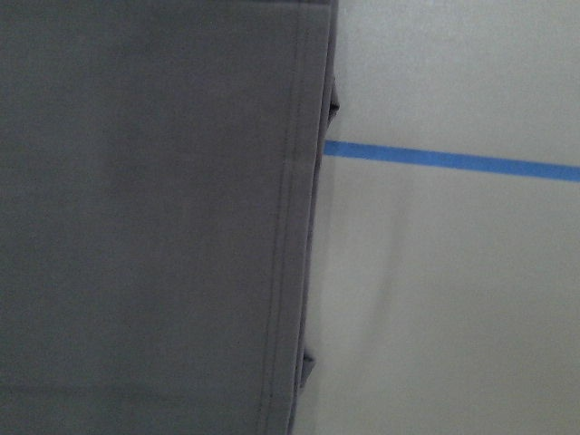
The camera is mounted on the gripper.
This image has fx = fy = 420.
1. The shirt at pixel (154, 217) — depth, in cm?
27.2 centimeters from the camera.
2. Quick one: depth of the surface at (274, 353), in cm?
I'd say 27.1 centimeters.
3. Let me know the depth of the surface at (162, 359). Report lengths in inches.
It's 10.7 inches away.
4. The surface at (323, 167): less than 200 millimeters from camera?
No.
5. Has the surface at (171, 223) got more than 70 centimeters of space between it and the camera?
No.
